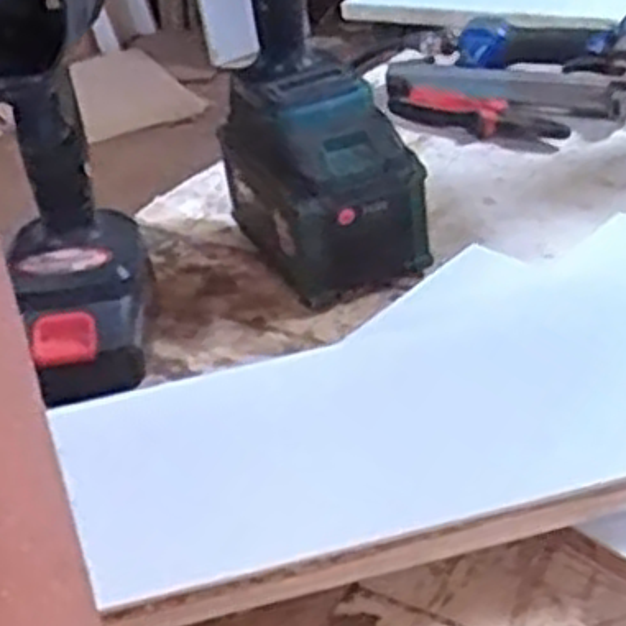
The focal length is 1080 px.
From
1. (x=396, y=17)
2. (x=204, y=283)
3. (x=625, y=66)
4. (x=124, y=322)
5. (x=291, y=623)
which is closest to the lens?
(x=291, y=623)

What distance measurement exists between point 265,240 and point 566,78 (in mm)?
340

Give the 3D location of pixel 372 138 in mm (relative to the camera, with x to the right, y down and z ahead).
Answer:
(34, -99, 606)

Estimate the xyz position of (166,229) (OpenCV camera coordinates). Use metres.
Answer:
(-0.098, -0.057, 0.730)

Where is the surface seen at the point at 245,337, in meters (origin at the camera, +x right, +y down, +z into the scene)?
(-0.037, 0.013, 0.604)

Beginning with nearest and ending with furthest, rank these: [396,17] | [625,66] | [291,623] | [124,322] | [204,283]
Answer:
1. [291,623]
2. [124,322]
3. [204,283]
4. [625,66]
5. [396,17]

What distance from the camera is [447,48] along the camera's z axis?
0.963m

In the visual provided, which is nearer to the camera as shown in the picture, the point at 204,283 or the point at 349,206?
the point at 349,206

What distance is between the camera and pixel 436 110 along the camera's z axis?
842 mm

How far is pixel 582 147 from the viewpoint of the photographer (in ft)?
2.589

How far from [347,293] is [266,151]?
0.308 feet

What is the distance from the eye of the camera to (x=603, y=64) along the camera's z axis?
0.837 metres

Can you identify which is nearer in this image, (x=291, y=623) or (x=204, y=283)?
(x=291, y=623)

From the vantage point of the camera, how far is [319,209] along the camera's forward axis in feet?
1.947

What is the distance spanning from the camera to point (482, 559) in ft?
1.449

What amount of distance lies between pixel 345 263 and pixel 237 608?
24.9cm

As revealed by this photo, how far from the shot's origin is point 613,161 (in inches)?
30.14

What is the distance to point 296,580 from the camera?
1.343 feet

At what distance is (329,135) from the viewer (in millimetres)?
597

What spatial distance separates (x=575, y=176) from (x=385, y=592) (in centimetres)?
41.0

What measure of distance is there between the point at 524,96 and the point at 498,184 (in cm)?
13.4

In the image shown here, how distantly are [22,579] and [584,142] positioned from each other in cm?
63.8

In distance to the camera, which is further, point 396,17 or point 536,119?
point 396,17
